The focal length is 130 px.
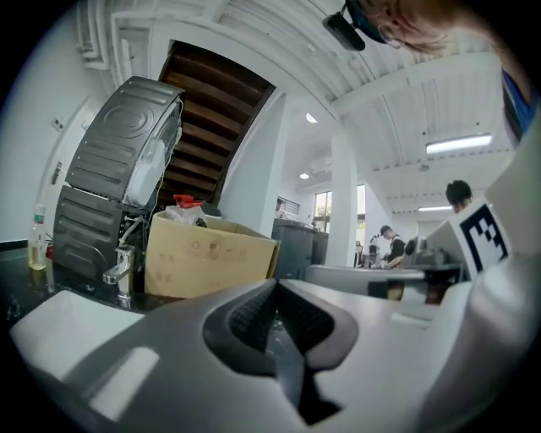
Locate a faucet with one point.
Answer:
(121, 270)

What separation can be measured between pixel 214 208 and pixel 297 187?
3051mm

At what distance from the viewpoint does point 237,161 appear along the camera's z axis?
1.916 metres

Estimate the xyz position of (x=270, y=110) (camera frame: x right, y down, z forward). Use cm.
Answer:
(-3.9, -137.3, 137.7)

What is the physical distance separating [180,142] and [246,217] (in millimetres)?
1541

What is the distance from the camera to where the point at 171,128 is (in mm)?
689

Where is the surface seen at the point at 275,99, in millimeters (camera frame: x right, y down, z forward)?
(27, -1557, 1349)

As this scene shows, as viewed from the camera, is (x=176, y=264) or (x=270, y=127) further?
(x=270, y=127)

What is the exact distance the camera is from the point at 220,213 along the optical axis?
55.83 inches

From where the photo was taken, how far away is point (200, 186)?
1976mm

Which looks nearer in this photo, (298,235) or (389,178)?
(298,235)

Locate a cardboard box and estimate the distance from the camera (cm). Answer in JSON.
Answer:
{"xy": [207, 258], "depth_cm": 42.9}

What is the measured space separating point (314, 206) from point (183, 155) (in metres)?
3.550

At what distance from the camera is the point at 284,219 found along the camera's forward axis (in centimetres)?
110.9

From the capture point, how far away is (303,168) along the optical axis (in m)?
3.551

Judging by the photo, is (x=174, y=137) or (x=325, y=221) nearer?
(x=174, y=137)

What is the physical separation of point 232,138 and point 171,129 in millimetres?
1025

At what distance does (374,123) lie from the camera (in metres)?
1.337

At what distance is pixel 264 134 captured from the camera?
49.96 inches
